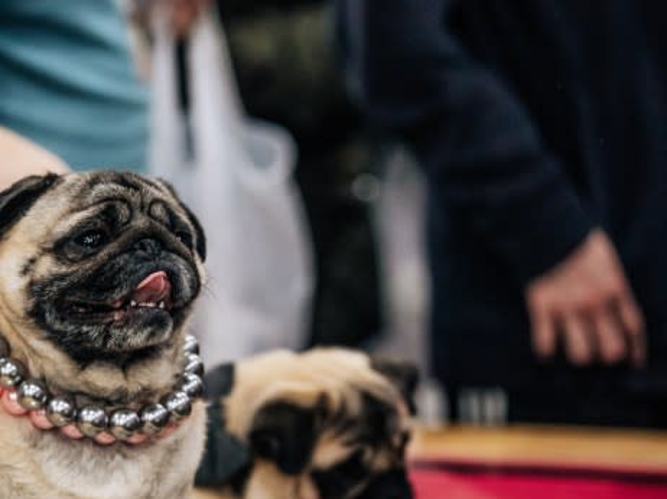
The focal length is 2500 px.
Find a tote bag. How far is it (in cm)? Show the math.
Position in the image: (233, 201)
Edge pixels: (192, 28), (273, 348)
Apparent size = √((273 − 192)² + (348 − 28)²) = 330 px
Physical size ≈ 46.4 cm
Depth = focal length × physical size ÷ apparent size = 2500 × 46.4 ÷ 330 = 351.5 cm
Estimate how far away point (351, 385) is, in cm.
222.8
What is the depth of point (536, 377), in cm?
313.8
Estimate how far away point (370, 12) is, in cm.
294.8
